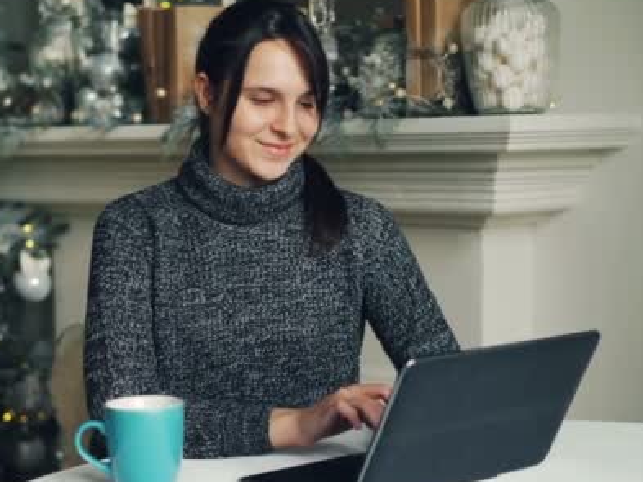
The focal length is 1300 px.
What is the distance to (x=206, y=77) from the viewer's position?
1696 millimetres

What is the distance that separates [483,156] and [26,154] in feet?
4.02

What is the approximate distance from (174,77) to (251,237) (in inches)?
39.3

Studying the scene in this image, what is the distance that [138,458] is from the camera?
113 cm

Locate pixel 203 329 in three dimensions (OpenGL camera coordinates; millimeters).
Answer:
(-150, -112, -1649)

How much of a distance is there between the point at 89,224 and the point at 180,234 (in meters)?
1.32

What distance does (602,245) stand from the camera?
2.22 m

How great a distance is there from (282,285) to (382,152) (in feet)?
2.06

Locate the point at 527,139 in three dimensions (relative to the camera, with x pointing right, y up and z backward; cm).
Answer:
(32, 16, -206)

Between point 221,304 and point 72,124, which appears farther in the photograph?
point 72,124

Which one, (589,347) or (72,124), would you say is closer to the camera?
(589,347)

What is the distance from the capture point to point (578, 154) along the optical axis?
2170 millimetres

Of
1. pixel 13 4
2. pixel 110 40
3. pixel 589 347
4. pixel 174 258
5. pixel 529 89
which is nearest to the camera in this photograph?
pixel 589 347

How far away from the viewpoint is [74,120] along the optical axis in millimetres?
2836

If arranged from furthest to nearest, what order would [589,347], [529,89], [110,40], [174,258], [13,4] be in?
1. [13,4]
2. [110,40]
3. [529,89]
4. [174,258]
5. [589,347]

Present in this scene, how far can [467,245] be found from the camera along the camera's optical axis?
2.24 m

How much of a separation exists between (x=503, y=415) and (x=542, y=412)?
6cm

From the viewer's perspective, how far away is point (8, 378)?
286 cm

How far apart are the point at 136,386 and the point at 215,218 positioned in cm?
30

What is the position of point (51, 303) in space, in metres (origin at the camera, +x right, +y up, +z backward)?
(-0.67, -0.16, -3.23)

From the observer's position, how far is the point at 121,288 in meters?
1.56

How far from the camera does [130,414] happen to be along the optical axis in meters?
1.14
